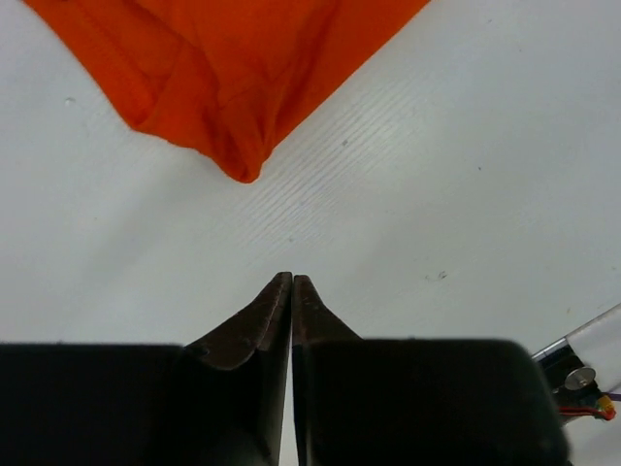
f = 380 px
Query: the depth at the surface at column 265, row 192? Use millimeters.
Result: 246
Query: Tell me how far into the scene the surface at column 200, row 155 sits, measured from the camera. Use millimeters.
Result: 231
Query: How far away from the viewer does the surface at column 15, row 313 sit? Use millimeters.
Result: 274
